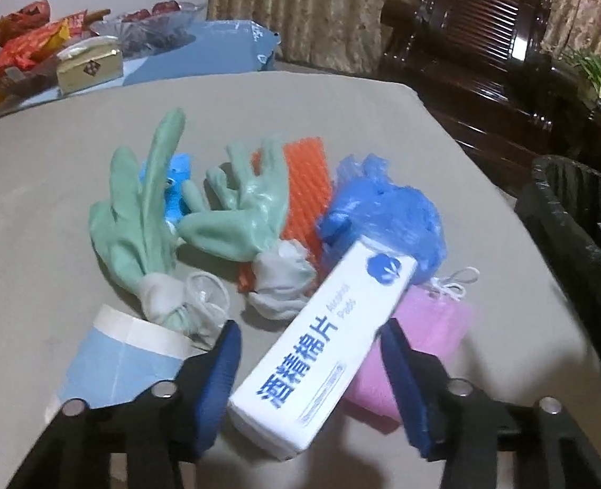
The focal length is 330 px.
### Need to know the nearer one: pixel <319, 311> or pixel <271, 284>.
pixel <319, 311>

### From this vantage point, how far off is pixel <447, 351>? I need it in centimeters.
approx. 15.1 cm

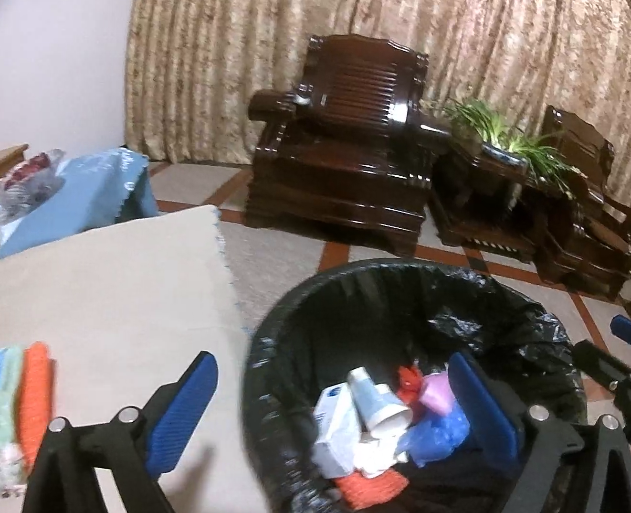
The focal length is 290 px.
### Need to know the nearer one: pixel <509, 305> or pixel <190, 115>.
pixel <509, 305>

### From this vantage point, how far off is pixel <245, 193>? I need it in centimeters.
approx. 165.3 cm

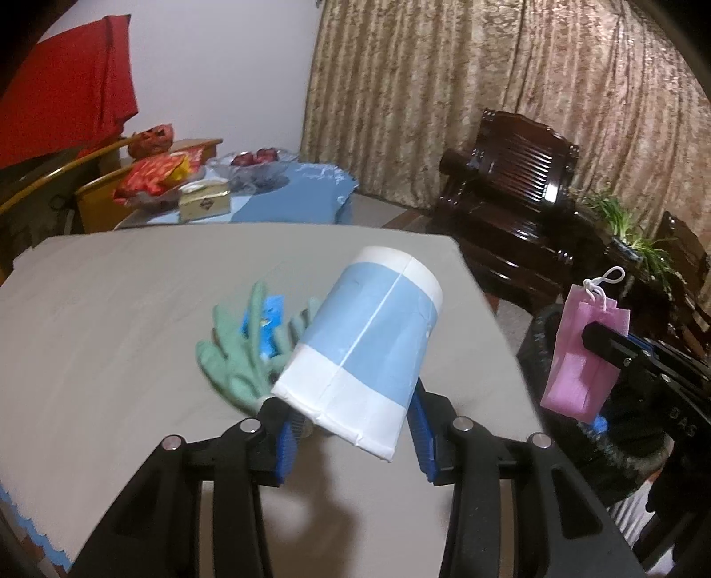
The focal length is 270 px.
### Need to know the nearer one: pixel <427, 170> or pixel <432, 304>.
pixel <432, 304>

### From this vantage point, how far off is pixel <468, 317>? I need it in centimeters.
approx. 36.4 cm

